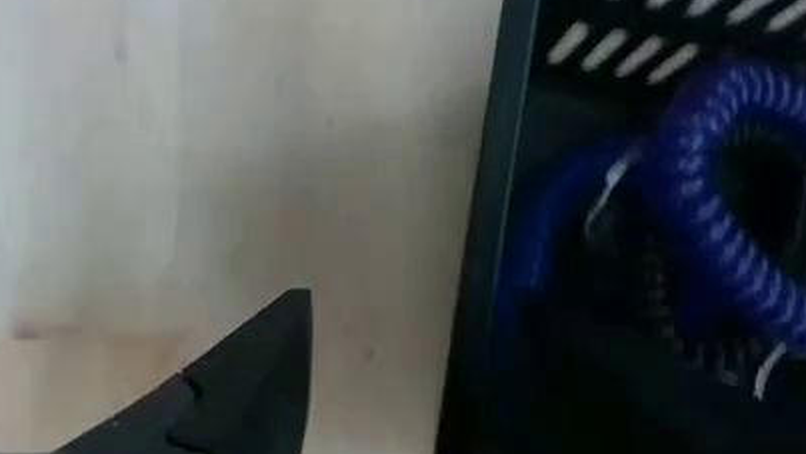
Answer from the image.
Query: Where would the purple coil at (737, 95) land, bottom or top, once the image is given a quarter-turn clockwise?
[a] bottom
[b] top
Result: [a] bottom
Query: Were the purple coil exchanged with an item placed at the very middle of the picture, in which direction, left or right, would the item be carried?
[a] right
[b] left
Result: [a] right
